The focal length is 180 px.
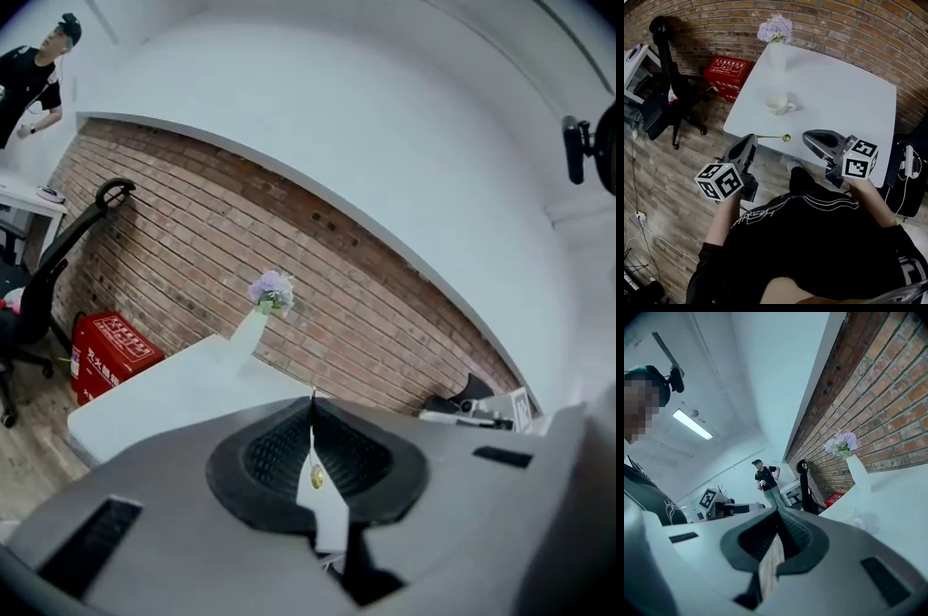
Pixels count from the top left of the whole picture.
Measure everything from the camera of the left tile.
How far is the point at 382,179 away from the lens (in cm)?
57.1

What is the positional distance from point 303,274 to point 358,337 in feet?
1.169

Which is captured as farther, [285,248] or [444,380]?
[444,380]

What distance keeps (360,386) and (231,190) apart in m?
1.043

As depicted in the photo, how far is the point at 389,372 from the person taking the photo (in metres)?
0.793

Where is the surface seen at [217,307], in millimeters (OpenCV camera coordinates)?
(-371, -2, 698)

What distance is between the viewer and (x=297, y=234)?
27.64 inches

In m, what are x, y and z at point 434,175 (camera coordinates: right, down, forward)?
(0.546, -0.571, 0.582)

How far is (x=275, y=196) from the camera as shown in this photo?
68.0 cm

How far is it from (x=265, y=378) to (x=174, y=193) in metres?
0.902

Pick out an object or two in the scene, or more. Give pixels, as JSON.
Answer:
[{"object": "spoon", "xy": [317, 476]}]

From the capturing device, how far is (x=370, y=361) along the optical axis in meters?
0.779

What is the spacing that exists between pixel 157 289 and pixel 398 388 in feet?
4.013

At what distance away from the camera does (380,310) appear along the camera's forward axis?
76.1 cm

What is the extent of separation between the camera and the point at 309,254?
71.4 cm

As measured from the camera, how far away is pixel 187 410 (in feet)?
0.992

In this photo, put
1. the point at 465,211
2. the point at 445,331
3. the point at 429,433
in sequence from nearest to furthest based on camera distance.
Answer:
the point at 429,433
the point at 465,211
the point at 445,331

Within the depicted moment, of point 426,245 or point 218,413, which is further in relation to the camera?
point 426,245
